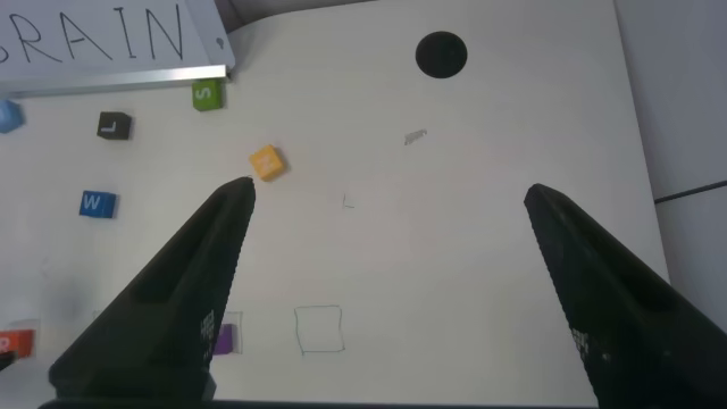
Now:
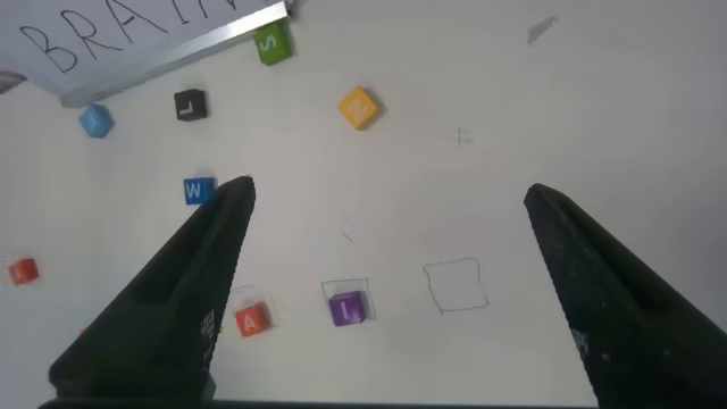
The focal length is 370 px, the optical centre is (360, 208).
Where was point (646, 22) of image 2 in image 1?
[481, 149]
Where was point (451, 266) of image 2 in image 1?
[318, 311]
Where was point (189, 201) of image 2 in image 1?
[82, 212]
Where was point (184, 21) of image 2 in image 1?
[132, 55]
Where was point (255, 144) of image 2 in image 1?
[167, 173]
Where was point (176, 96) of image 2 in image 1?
[102, 114]
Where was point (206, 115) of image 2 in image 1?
[127, 138]
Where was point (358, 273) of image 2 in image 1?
[234, 306]
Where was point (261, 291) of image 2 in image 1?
hidden
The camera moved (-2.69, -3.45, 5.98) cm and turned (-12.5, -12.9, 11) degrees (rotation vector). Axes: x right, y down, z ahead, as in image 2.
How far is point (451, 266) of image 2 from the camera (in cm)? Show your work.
Match in image 1: (318, 311)
Lens distortion: small
Without the rotation = (318, 311) rotated by (12.5, 12.9, -11) degrees = (414, 226)
Disparity in y = 226 - 266 = -40 px
Pixels from centre = 226 - 208 = 18 px
Depth = (focal length * move down - pixels from centre * move ahead) / disparity = (370 * (-3.45) - 18 * 5.98) / (-40) = (-1276.5 - 107.64) / (-40) = -1384.14 / (-40) = 34.6 cm
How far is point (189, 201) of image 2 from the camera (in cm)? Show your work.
Match in image 1: (82, 212)
Lens distortion: small
Without the rotation = (82, 212) rotated by (12.5, 12.9, -11) degrees = (191, 175)
Disparity in y = 175 - 201 = -26 px
Pixels from centre = 175 - 208 = -33 px
Depth = (focal length * move down - pixels from centre * move ahead) / disparity = (370 * (-3.45) - (-33) * 5.98) / (-26) = (-1276.5 - (-197.34)) / (-26) = -1079.16 / (-26) = 41.5 cm
